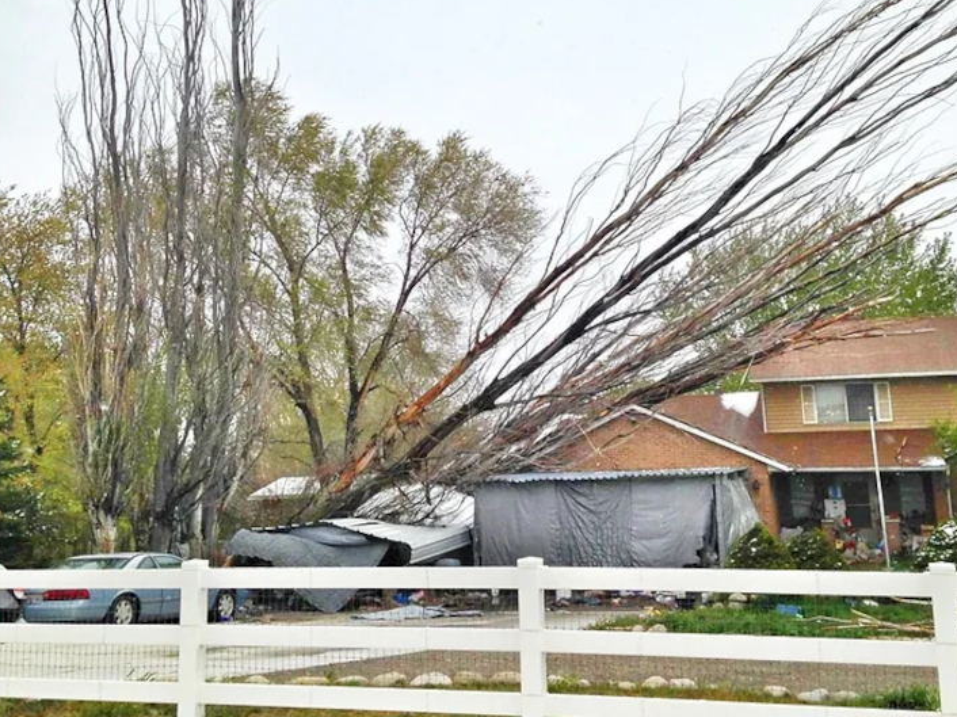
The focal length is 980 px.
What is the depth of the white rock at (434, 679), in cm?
553.9
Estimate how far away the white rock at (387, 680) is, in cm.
572.7
